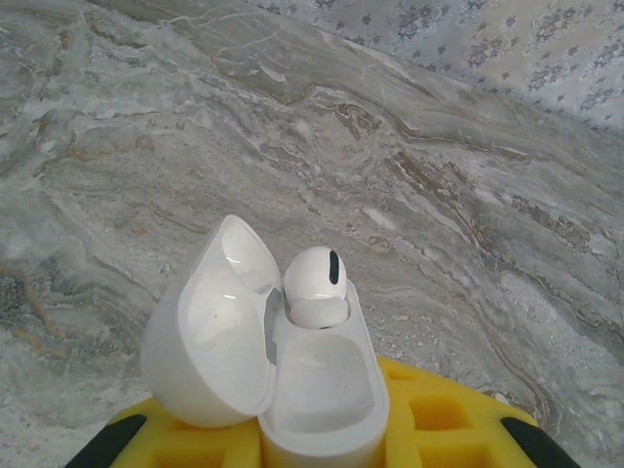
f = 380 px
(1) If this photo were rotated 90 degrees clockwise, would the seated earbud seen at (x=315, y=278) end up below or above the lid?
Solution: Below.
(2) Does reaching the seated earbud seen at (x=315, y=278) with the camera take a longer move than reaching the lid?
Solution: Yes.
(3) A robot computes the horizontal offset from the seated earbud seen at (x=315, y=278) to the lid in image pixels, with x increasing rightward. Is that offset negative or positive?
Solution: Negative.
(4) Were the two exactly the same model, which would appear bigger in this gripper's view, the seated earbud seen at (x=315, y=278) or the lid?
Solution: The lid.
